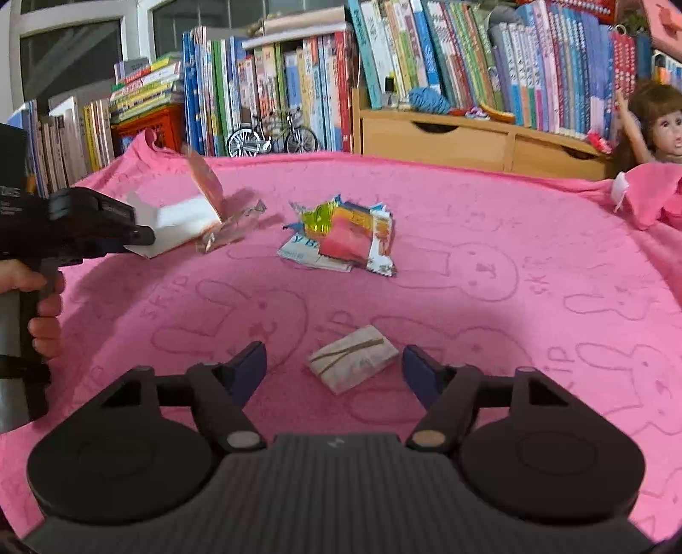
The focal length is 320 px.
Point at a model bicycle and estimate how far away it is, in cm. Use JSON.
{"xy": [273, 134], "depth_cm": 55.1}
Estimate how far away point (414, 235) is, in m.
0.28
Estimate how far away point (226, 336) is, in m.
0.19
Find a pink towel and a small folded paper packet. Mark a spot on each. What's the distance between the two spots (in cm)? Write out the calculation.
Pink towel: pixel (512, 298), depth: about 20.1 cm
Small folded paper packet: pixel (352, 362), depth: about 16.2 cm
Gap across the image: about 12.0 cm
Depth gap = 20.1 - 16.2 = 3.9 cm
Total distance = sqrt(gap across the image^2 + depth gap^2) = sqrt(12.0^2 + 3.9^2) = 12.6 cm
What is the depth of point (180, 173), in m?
0.52
